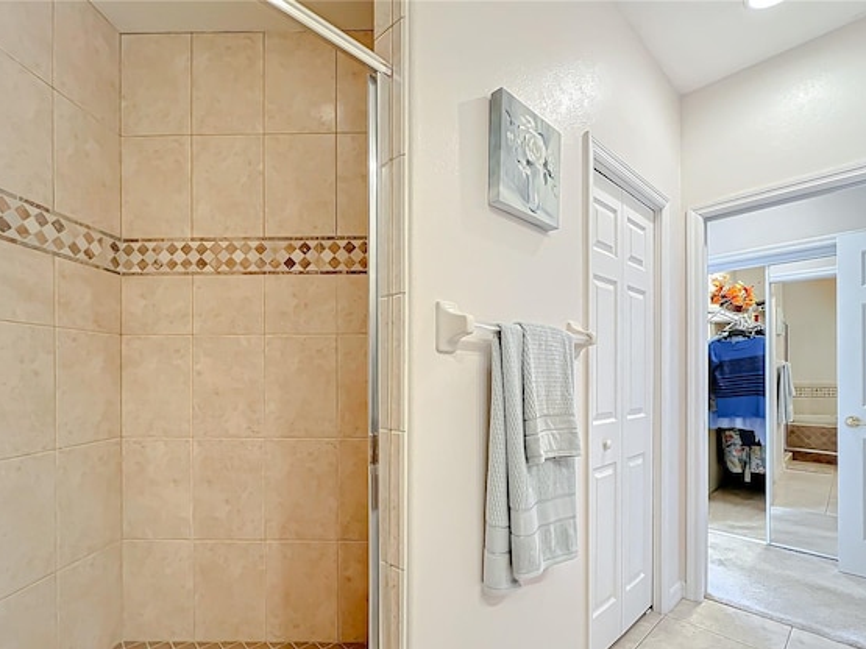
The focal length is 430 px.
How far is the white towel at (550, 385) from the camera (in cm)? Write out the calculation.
Edge pixels: (546, 326), (553, 460)
Actual size ≈ 37.6 cm
Size in the image = √((553 − 546)² + (460 − 326)²) = 134 px
Distance from the camera = focal length × actual size / size in the image = 430 × 37.6 / 134 = 120.7 cm
